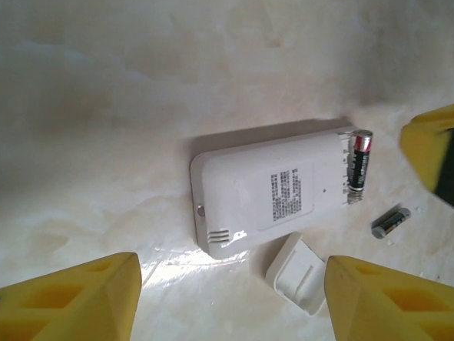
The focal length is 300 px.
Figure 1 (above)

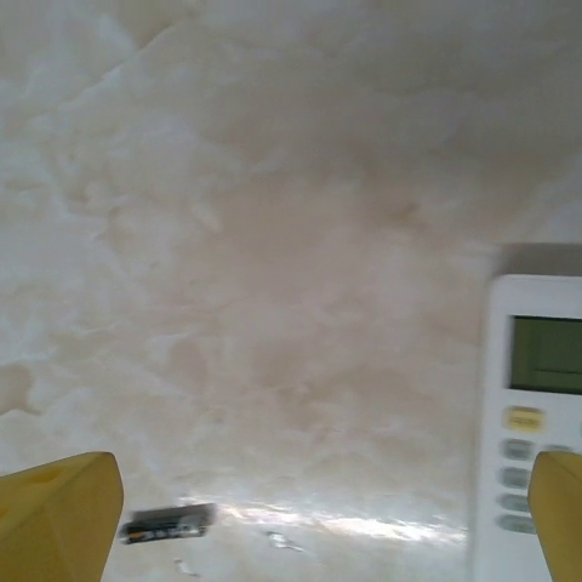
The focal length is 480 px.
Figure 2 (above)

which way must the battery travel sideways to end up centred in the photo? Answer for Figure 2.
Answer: right
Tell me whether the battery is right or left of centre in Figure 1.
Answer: right
